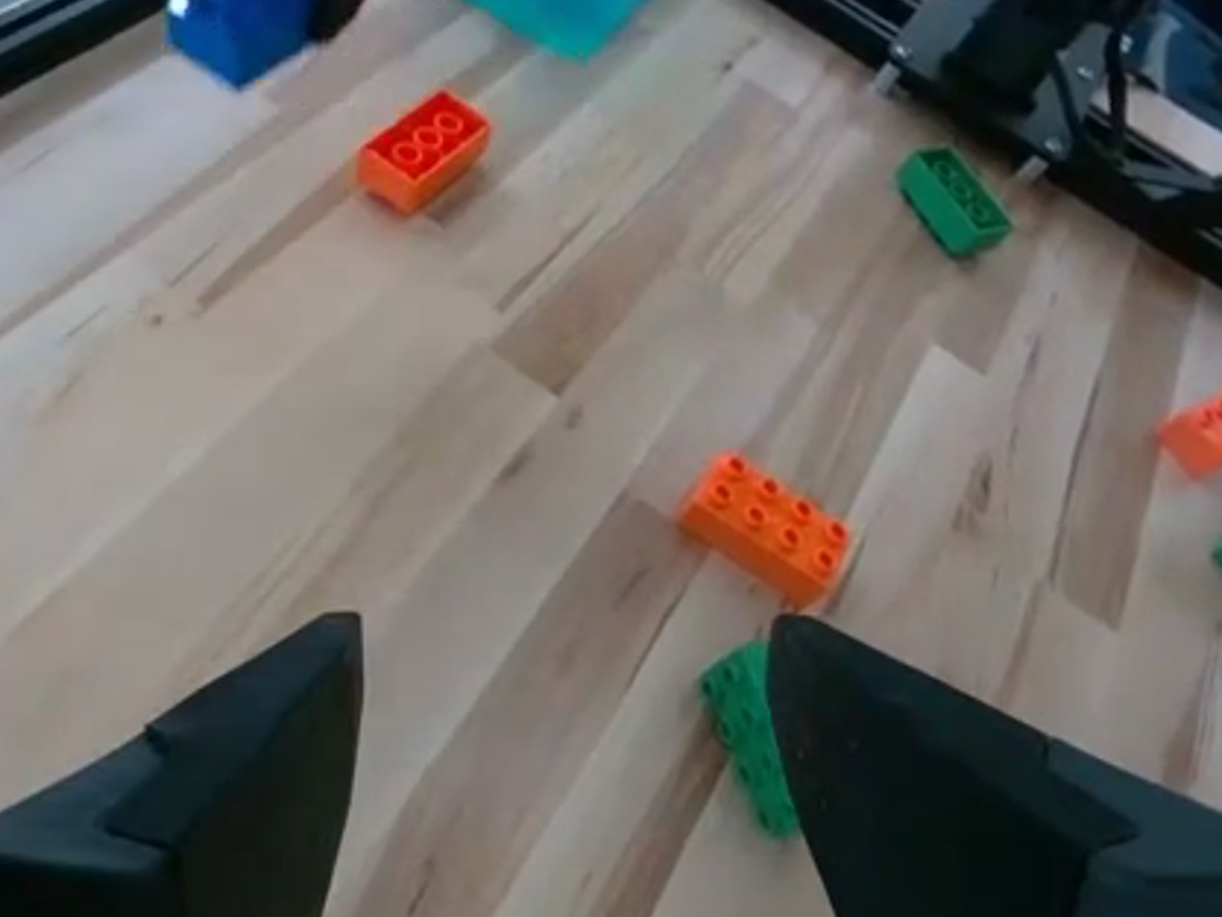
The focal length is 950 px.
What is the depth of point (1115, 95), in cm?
56.4
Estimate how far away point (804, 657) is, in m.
0.096
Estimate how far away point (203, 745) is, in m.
0.072
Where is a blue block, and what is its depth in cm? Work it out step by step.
Location: (238, 10)
Edges: (168, 24), (306, 24)
Size in pixels = 306 - 168 = 138 px
True size: about 4.6 cm
Depth = focal length * true size / size in pixels = 950 * 4.6 / 138 = 31.7 cm
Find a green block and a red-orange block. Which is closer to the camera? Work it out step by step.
Green block: at (968, 224), depth: about 50.6 cm
Red-orange block: at (435, 142), depth: about 43.3 cm
Compare the depths: 43.3 < 50.6
Answer: red-orange block
